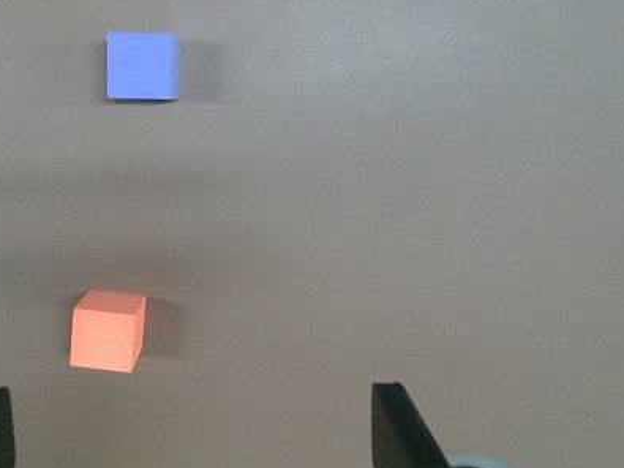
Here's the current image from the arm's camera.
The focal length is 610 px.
Which way is the blue block from the hand, and how far along each of the hand's axes?
left: 68 millimetres, up: 116 millimetres, forward: 412 millimetres
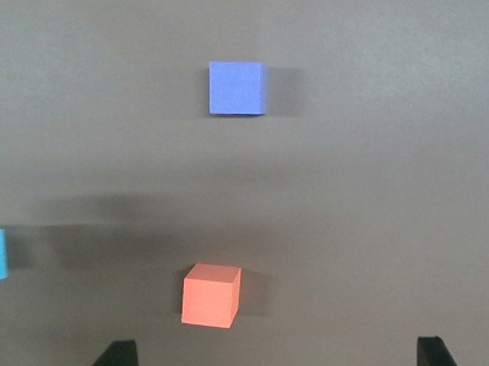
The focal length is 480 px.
Which way is the blue block near (x=237, y=83) from the hand, and how far along each of the hand's axes?
left: 69 millimetres, up: 119 millimetres, forward: 403 millimetres
